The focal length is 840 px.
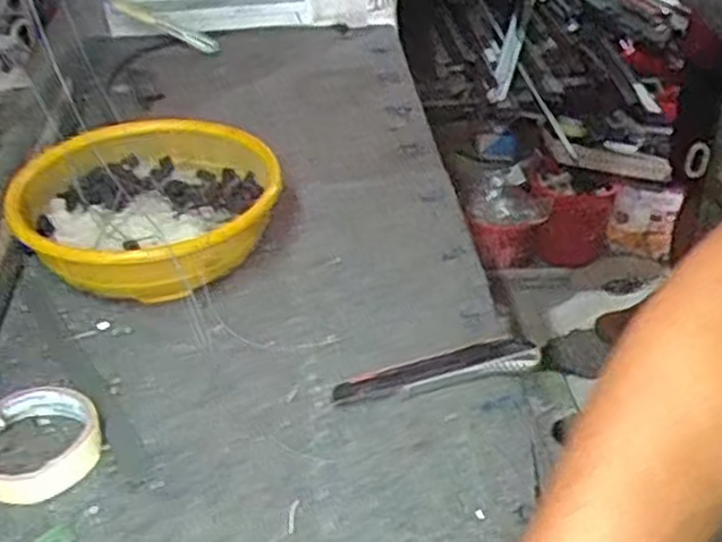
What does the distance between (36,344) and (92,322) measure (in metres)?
0.046

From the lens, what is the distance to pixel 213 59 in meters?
1.016

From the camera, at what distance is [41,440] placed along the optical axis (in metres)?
0.591

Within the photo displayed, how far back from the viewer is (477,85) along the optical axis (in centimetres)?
225.5

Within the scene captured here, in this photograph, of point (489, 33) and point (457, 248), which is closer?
point (457, 248)

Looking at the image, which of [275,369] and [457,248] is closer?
[275,369]

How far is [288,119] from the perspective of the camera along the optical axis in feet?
3.164

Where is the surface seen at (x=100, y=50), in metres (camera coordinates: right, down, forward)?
(-0.307, -0.260, 0.995)

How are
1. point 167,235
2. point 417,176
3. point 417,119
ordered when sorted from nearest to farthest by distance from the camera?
1. point 167,235
2. point 417,176
3. point 417,119

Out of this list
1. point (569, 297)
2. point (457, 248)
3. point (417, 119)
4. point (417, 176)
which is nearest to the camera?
point (457, 248)

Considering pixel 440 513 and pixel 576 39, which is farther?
pixel 576 39

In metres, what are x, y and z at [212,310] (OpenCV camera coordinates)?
(-0.122, 0.032, 0.691)

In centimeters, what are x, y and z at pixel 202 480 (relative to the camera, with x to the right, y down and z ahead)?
(-10.6, 14.0, 56.2)

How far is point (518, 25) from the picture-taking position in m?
2.277

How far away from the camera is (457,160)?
2.169 metres

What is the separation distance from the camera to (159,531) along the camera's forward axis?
0.529 metres

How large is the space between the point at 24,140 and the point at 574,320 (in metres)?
1.690

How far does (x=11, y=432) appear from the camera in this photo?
0.585 metres

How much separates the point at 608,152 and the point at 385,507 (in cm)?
186.1

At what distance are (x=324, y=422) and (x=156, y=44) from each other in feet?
1.990

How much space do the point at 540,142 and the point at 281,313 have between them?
73.39 inches

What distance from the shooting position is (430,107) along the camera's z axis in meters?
2.136

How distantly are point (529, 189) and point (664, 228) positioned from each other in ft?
1.382
